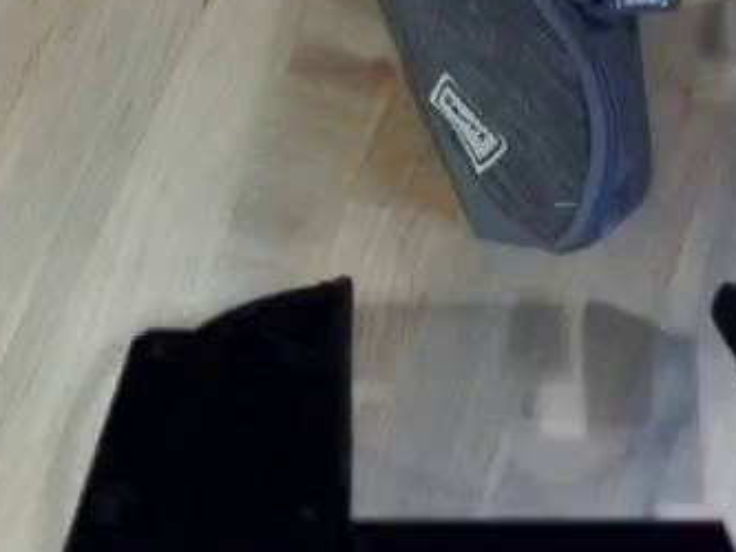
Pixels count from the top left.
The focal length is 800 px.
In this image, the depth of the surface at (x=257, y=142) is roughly 339mm.
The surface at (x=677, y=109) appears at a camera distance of 345mm.
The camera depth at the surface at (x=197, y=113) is 340mm.
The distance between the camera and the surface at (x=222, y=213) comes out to 334mm.
